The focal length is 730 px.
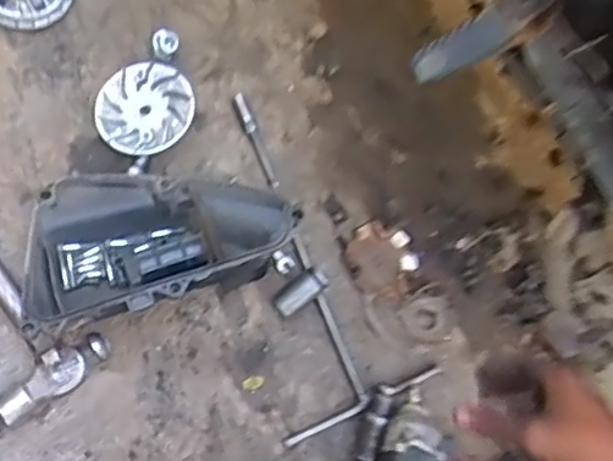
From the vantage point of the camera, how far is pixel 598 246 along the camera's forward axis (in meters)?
0.835

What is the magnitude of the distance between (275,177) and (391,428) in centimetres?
29.3

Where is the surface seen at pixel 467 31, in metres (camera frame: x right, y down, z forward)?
(0.118, -0.152, 0.569)

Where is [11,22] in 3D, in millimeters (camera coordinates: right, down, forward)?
(-336, -237, 788)

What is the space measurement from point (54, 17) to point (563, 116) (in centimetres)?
55.7

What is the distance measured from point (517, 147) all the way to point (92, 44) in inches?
21.01

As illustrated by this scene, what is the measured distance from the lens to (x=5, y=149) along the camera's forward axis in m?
0.777

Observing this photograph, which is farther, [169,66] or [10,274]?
[169,66]

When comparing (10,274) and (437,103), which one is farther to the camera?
(437,103)

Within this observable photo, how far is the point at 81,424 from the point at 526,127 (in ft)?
2.022

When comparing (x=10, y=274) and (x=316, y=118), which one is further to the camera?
(x=316, y=118)

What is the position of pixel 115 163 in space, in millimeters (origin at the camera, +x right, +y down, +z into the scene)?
(-216, -76, 800)

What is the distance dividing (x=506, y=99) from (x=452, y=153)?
9.7cm

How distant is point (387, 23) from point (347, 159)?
0.650ft

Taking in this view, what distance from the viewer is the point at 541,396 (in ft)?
1.973

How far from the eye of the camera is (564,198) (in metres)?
0.922

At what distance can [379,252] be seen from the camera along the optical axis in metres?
0.852

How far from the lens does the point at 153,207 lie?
765mm

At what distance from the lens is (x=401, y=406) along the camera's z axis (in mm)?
806

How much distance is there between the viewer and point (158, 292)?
2.285ft

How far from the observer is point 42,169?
0.782 meters
